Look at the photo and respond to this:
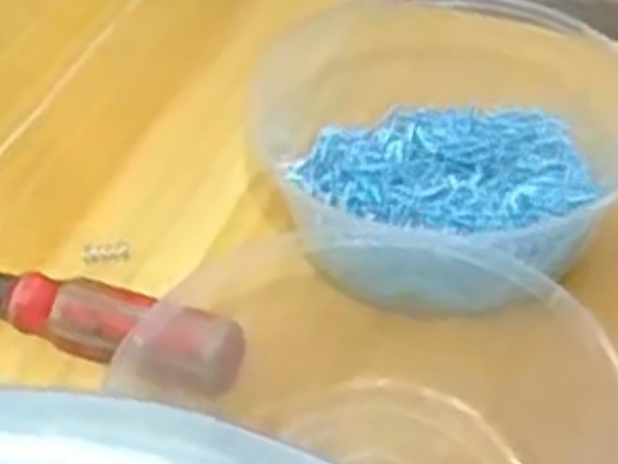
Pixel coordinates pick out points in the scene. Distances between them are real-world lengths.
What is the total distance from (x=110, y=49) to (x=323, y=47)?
3.56 inches

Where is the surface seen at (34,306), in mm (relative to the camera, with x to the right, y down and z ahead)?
(-92, 25, 444)

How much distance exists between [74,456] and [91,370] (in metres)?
0.138

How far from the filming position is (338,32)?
54.8 cm

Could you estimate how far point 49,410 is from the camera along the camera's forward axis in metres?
0.308

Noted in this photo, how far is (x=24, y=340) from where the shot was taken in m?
0.448

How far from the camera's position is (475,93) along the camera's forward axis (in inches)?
22.19

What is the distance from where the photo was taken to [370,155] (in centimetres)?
49.9

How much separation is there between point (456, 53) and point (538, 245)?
14.4cm

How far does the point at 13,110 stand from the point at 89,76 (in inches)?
1.34

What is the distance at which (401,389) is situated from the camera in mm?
419

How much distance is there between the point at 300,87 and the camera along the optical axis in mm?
567

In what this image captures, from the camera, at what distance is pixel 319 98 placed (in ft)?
1.870

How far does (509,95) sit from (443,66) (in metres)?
0.032

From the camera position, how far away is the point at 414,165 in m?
0.493

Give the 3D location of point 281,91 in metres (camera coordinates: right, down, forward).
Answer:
(-0.012, -0.061, 0.568)

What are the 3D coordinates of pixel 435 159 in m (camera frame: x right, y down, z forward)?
(0.049, -0.028, 0.496)

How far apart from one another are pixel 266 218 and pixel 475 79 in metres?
0.126
